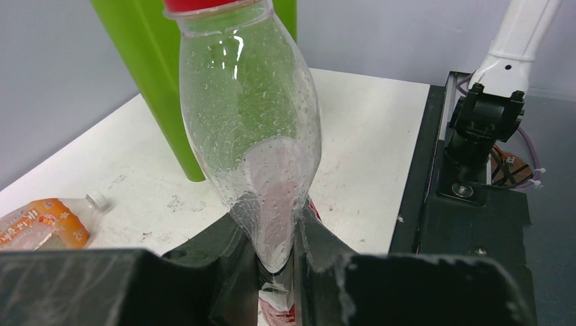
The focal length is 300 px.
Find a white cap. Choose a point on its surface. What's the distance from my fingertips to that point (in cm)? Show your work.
Where the fingertips would meet: pixel (276, 200), depth ≈ 14.9 cm
White cap: pixel (94, 196), depth ≈ 48.0 cm
Forward = object depth - fingertip depth = 48.0 - 14.9 = 33.1 cm
Right of the fingertips ≈ -31.1 cm
Down from the fingertips ≈ 3.2 cm
Total distance = sqrt(forward^2 + right^2 + down^2) = sqrt(33.1^2 + (-31.1)^2 + 3.2^2) = 45.5 cm
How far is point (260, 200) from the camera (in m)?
0.09
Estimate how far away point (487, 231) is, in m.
0.41
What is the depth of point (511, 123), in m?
0.39
